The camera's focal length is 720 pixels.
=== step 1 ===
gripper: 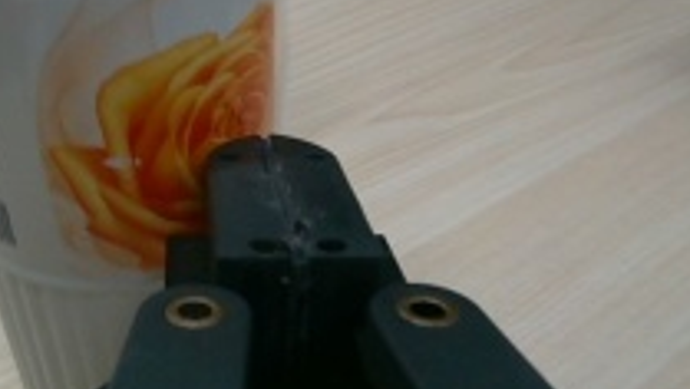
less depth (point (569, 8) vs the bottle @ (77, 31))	the bottle @ (77, 31)
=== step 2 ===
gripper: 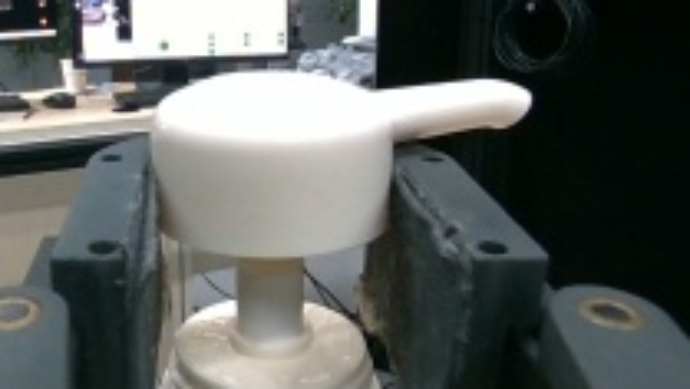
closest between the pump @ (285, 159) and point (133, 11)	the pump @ (285, 159)
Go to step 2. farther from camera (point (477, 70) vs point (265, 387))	point (477, 70)
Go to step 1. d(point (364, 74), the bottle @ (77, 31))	27.7 cm
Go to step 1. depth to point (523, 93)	37.0 cm
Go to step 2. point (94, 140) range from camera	104.7 cm
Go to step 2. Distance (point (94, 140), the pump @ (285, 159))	104.0 cm
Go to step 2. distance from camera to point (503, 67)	138.2 cm
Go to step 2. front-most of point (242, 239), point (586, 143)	point (242, 239)
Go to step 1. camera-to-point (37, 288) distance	11.9 cm
